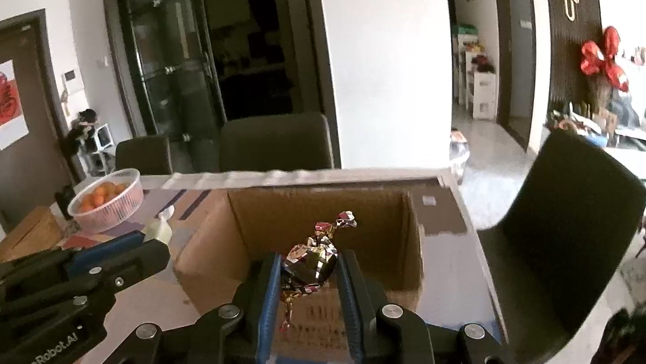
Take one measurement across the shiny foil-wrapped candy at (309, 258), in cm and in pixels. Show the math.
Physical size ≈ 2.1 cm
Edges: (294, 245), (329, 277)
Size in pixels = √((329 − 294)² + (277 − 245)²) = 47 px
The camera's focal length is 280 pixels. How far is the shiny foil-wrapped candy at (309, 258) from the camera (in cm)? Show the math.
Distance = focal length × physical size / size in pixels = 280 × 2.1 / 47 = 12.5 cm
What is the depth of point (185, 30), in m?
1.450
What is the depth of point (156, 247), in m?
0.135
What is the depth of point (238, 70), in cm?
160.7
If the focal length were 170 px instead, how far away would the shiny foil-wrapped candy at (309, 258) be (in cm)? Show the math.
Distance = focal length × physical size / size in pixels = 170 × 2.1 / 47 = 7.6 cm
